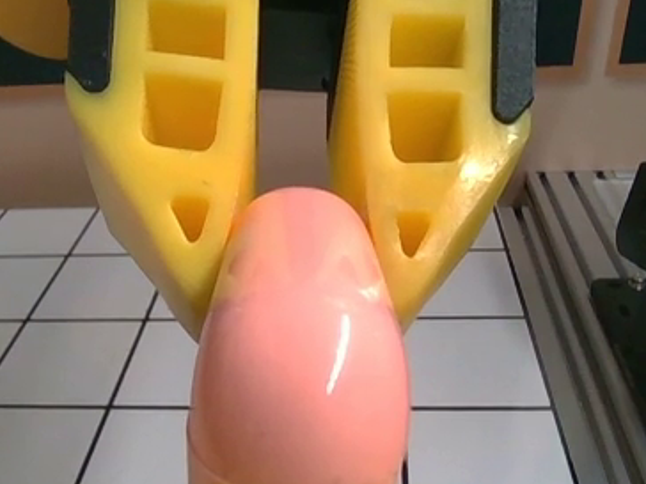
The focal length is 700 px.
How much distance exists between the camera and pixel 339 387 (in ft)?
0.203

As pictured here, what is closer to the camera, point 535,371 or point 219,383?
point 219,383

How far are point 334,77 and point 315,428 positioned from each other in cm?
11.5

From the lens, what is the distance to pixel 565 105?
720 mm

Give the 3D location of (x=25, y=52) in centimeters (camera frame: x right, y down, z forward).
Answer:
(-30.0, -19.0, 72.5)

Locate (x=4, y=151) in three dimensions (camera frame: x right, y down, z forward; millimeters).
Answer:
(-349, -98, 778)

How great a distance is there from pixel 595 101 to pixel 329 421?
726 mm

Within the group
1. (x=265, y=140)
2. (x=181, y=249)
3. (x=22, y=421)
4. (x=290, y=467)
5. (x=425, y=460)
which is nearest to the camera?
(x=290, y=467)

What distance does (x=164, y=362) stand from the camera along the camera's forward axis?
0.512 metres

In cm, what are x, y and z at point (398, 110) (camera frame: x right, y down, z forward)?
(1.1, -1.9, 10.5)

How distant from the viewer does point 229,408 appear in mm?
62

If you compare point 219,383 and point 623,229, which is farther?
point 623,229

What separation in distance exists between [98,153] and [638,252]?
39.8 cm

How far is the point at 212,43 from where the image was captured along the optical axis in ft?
0.343

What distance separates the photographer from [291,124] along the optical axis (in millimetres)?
745

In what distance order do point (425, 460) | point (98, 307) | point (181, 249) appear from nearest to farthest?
point (181, 249), point (425, 460), point (98, 307)

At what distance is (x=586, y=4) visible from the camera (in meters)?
0.672

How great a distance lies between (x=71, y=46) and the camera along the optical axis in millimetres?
98

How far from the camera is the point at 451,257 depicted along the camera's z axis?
0.337ft

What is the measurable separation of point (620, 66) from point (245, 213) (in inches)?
27.27

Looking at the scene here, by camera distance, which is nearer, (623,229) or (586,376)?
(623,229)

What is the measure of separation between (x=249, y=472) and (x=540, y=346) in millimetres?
482

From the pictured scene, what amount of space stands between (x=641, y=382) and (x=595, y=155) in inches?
13.64
